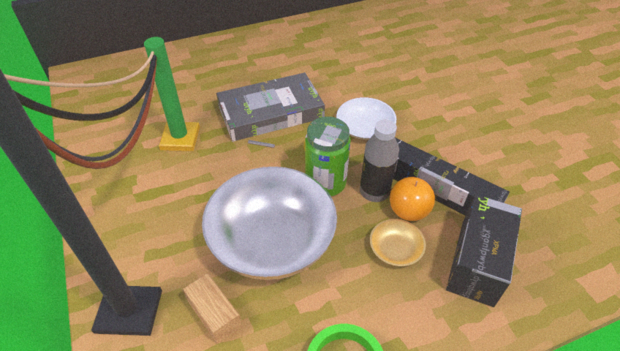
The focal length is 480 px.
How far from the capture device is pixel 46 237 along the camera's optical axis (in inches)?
70.38

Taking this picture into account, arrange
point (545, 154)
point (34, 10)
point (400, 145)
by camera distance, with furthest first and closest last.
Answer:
point (34, 10) > point (545, 154) > point (400, 145)

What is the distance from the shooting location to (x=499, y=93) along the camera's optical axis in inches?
37.06

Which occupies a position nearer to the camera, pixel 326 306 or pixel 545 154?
pixel 326 306

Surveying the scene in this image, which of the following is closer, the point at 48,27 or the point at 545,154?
the point at 545,154

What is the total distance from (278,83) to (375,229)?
13.99 inches

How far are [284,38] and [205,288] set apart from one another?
63.2 centimetres

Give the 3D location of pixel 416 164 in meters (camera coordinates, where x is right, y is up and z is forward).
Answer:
(0.166, 0.017, 0.748)

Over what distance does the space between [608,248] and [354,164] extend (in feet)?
1.322

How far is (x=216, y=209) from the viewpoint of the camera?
70.4 cm

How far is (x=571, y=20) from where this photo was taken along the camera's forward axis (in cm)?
111.4

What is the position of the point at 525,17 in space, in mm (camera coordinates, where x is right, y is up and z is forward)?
(503, 368, 1120)

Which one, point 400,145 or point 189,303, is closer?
point 189,303

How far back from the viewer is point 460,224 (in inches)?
28.98

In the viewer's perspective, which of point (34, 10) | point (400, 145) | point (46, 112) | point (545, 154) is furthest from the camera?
point (34, 10)

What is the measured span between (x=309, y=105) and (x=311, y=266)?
0.311 m

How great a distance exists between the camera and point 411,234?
2.338 ft

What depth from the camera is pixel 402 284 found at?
670 millimetres

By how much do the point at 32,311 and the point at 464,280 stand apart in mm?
1520

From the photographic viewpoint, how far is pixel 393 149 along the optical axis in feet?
2.253

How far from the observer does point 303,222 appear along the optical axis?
0.728 metres

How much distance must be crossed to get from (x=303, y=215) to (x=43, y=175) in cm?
39.3

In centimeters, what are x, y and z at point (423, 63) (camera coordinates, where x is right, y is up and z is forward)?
(23.8, 23.5, 100.3)
